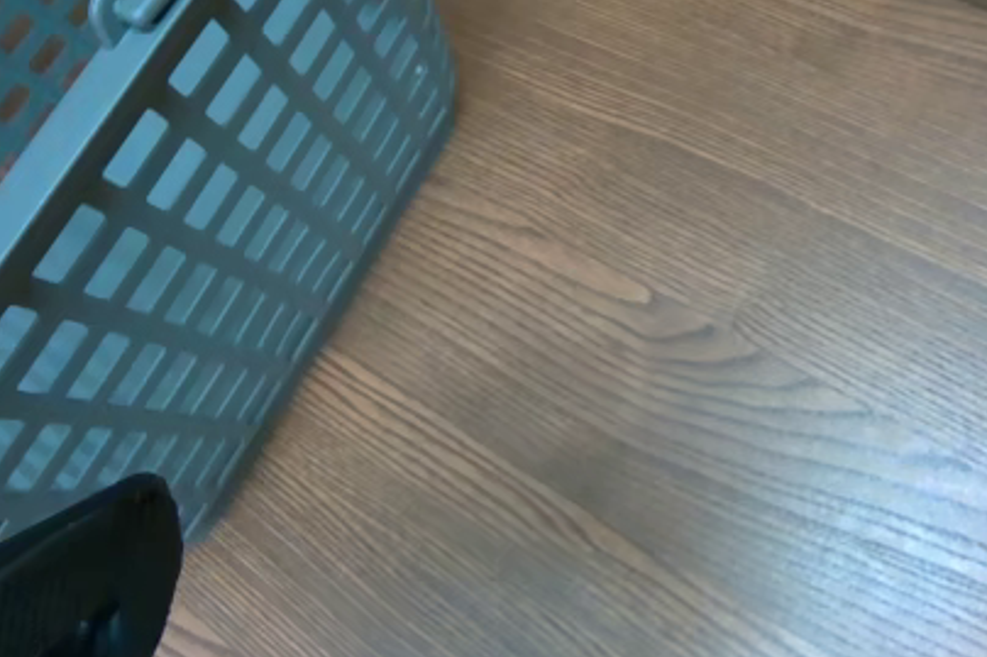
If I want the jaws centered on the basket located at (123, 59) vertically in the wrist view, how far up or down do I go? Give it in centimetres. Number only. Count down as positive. -2.1
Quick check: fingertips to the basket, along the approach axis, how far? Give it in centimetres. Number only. 14.9
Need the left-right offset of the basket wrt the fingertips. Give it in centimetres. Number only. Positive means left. 12.7
